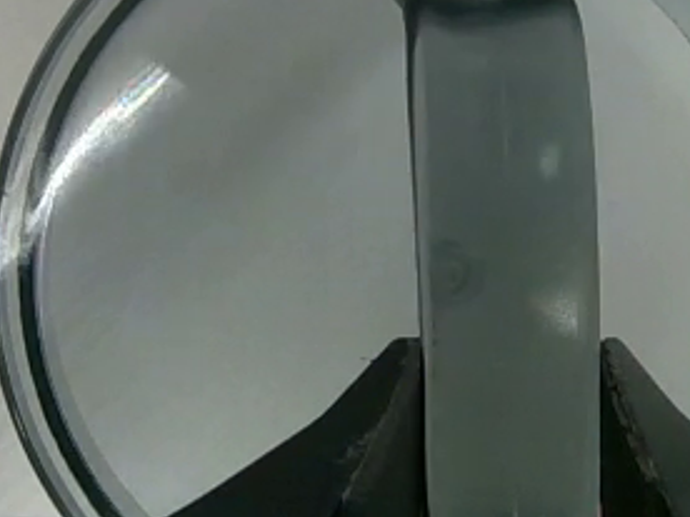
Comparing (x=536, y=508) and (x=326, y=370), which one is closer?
(x=536, y=508)

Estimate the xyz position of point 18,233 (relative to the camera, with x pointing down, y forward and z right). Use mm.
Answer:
(-4, 158, -49)

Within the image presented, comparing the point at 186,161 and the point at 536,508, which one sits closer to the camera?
the point at 536,508

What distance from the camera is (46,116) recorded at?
0.516 ft

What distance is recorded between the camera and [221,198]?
0.171 meters

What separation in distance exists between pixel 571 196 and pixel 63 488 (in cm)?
9.3

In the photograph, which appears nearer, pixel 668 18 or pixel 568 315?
pixel 568 315

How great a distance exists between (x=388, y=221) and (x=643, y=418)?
77 mm

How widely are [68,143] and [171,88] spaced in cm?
1.8

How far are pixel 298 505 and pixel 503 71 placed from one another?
62 millimetres

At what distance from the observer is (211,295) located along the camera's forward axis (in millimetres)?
173

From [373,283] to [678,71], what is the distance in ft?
0.218

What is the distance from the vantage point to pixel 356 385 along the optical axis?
124mm

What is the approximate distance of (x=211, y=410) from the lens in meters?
0.174

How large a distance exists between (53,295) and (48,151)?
2.3cm

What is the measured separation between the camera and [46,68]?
6.18 inches

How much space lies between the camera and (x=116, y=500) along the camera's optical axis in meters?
0.164

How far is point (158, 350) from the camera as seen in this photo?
17.2 cm

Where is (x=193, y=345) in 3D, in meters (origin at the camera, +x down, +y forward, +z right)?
(0.015, 0.173, -0.025)

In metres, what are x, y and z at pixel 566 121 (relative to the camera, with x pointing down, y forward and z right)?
(-0.017, 0.121, 0.028)

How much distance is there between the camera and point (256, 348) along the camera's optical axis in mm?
176
